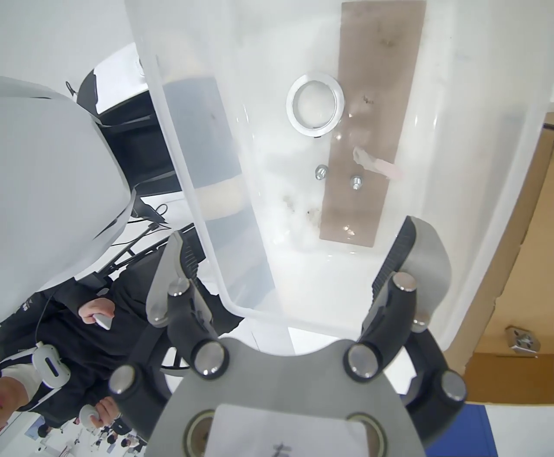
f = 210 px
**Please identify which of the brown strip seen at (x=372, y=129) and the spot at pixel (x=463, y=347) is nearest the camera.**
the brown strip seen at (x=372, y=129)

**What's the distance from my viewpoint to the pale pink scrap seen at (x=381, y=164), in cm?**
19.2 cm

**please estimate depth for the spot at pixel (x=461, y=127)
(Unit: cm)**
16.4 cm

